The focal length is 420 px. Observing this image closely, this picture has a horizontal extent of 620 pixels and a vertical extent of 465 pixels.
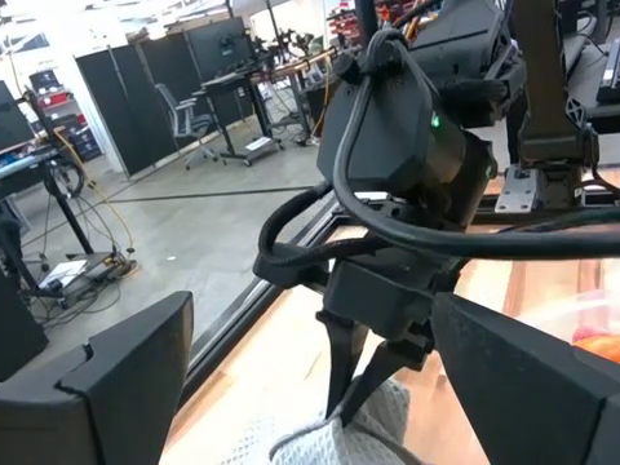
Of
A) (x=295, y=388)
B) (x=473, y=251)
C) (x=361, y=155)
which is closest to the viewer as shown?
(x=473, y=251)

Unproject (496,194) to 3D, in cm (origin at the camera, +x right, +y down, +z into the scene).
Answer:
(33.0, -6.8, 77.0)

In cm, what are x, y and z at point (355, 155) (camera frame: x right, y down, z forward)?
(2.3, -4.0, 22.0)

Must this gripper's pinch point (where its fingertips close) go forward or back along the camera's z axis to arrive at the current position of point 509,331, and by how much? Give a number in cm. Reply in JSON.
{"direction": "back", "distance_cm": 2.6}

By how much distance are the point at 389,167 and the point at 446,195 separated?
5.1 cm

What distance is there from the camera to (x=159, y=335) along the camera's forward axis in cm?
8.0

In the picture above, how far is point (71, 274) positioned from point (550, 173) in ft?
10.503

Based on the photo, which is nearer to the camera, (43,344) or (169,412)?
(169,412)

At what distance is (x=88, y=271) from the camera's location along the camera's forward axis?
9.663 ft

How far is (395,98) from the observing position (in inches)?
8.47

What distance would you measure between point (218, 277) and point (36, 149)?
1.714 m

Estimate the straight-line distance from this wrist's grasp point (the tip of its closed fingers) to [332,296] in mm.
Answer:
147

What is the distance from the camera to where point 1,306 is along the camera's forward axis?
2170 millimetres

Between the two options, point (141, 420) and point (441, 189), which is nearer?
point (141, 420)

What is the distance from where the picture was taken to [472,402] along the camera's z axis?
0.091m

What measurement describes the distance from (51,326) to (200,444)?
256.7 centimetres

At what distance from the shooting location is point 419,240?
140 millimetres

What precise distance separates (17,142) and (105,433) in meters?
3.334

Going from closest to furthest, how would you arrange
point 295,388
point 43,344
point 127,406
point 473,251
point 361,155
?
point 127,406
point 473,251
point 361,155
point 295,388
point 43,344

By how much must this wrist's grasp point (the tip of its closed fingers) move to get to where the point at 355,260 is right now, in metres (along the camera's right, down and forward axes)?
(0.025, -0.004, 0.140)

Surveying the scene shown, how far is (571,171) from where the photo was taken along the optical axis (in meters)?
0.612

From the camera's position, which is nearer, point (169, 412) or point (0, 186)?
point (169, 412)

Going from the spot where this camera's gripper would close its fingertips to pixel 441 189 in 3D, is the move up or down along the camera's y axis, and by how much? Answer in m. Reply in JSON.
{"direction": "up", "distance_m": 0.044}

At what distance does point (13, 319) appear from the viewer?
2.217m

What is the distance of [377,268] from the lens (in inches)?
9.70

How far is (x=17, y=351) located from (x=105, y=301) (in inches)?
23.11

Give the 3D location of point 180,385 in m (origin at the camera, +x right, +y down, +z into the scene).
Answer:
(-0.030, 0.035, 0.093)
